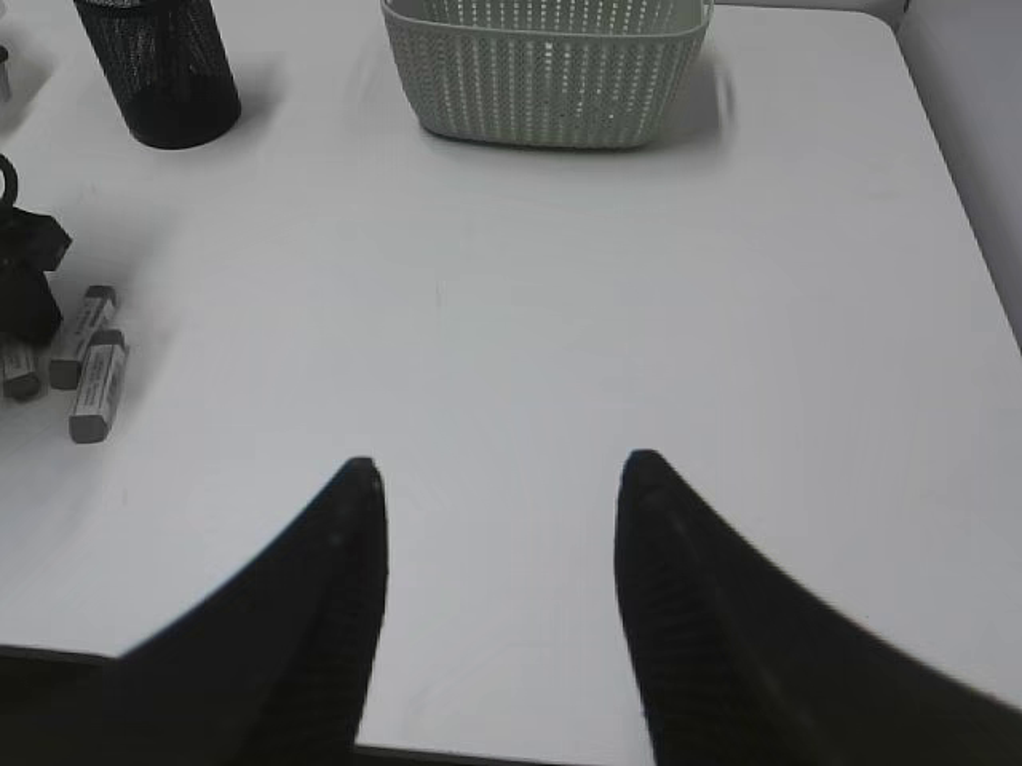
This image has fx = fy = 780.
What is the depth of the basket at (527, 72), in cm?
49.7
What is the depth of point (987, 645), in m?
0.334
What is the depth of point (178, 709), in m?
0.061
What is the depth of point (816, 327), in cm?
44.1
